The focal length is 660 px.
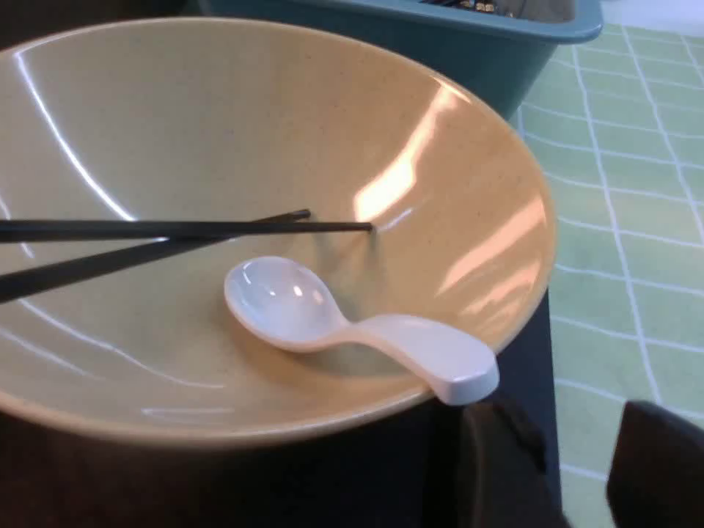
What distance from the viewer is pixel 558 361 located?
0.292 metres

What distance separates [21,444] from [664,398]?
0.823 feet

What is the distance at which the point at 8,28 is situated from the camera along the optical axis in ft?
1.302

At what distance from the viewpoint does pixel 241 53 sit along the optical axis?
0.944ft

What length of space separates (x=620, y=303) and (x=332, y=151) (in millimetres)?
154

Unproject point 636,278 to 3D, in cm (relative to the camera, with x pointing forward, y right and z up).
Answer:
(33.5, 13.9, -0.7)

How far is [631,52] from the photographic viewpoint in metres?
0.527

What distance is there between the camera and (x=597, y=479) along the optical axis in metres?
0.251

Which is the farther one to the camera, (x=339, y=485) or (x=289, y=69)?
(x=289, y=69)

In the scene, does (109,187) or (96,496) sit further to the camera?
(109,187)

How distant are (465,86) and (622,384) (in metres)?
0.171

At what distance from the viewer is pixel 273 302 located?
26.2 cm

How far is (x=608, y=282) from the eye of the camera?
332 millimetres

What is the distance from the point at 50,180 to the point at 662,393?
26.6 centimetres

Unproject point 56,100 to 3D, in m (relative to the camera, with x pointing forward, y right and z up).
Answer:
(0.269, -0.121, 0.067)

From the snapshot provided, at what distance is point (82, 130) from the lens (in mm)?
276

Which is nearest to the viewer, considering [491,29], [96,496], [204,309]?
[96,496]

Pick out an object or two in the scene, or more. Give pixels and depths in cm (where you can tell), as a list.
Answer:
- spoon (290, 301)
- bowl (166, 110): 28.8 cm
